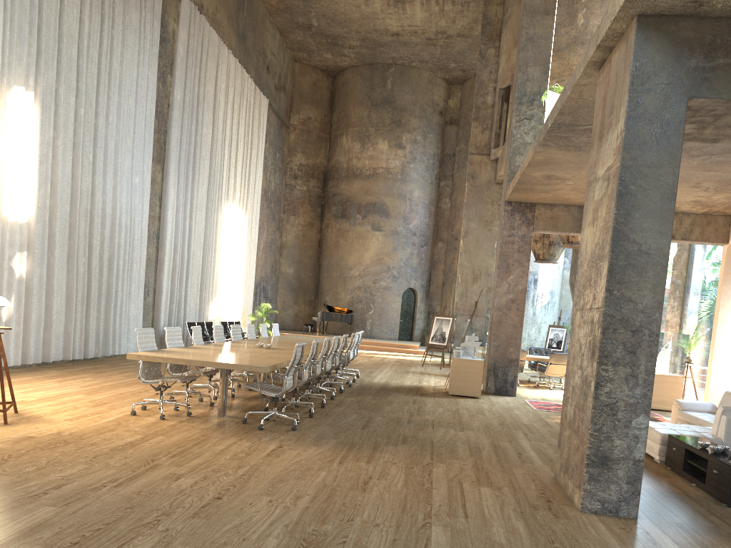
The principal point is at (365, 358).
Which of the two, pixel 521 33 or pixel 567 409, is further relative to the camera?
pixel 521 33

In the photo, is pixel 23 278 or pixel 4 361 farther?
pixel 23 278

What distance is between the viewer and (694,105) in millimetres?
4887

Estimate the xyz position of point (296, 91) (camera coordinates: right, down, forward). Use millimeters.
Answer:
(-2893, -11222, 26345)

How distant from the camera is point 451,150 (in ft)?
89.9

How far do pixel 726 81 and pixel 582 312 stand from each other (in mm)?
2038

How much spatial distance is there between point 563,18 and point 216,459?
46.9 feet

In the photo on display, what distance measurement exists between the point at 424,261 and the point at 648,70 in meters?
22.4

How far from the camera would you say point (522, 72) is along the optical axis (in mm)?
12180

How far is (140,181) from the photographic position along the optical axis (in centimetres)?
1375

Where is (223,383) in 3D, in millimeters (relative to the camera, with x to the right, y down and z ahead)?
(-1757, 305, 7738)

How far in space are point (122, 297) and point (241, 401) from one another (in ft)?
19.1

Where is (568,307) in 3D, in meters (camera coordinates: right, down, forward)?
(8.82, -2.21, 27.26)

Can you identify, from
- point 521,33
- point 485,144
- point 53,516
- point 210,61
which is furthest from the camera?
point 485,144

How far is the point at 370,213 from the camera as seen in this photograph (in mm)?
26015

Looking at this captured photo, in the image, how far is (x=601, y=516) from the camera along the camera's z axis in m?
4.94

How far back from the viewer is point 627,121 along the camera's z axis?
4.79 meters

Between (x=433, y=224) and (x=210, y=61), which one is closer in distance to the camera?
(x=210, y=61)

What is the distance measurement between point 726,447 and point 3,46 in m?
10.9

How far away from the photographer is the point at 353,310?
86.7 ft

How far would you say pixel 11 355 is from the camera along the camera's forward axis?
33.0 ft

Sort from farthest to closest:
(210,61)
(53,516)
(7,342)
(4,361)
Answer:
(210,61)
(7,342)
(4,361)
(53,516)

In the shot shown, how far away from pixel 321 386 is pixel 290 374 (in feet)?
10.9
